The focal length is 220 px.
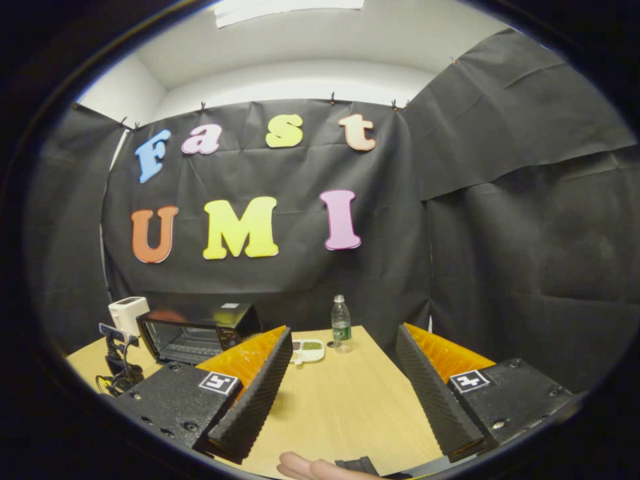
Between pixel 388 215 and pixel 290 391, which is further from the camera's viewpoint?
pixel 388 215

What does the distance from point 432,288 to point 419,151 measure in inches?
32.98

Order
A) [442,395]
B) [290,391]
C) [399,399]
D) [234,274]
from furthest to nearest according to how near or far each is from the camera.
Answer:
[234,274] > [290,391] > [399,399] > [442,395]

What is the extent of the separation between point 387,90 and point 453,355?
5.867 feet

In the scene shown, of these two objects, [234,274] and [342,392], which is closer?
[342,392]

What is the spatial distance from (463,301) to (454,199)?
1.634 feet

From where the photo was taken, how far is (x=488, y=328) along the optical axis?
0.539 metres

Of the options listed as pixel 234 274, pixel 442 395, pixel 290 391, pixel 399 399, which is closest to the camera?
pixel 442 395

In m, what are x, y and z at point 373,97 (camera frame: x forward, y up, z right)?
(1.151, 1.140, 0.339)

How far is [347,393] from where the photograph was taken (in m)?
0.383

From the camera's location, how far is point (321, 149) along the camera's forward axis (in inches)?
40.17

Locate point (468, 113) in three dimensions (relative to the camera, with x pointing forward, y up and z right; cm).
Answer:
(56.3, 59.3, 57.6)

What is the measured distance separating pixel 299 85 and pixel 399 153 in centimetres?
91.2

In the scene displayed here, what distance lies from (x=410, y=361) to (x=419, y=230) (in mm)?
1017

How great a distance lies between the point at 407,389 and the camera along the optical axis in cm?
35.6

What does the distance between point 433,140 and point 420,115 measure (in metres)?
0.241

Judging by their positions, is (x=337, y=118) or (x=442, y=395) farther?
(x=337, y=118)

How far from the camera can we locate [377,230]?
101.2 cm

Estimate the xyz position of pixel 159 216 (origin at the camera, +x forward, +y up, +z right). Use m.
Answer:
(0.836, 0.136, -0.802)

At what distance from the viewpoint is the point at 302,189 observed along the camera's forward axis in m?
0.989

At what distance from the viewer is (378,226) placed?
3.329 feet

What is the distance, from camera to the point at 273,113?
102.4cm

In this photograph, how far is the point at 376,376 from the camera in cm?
44.5
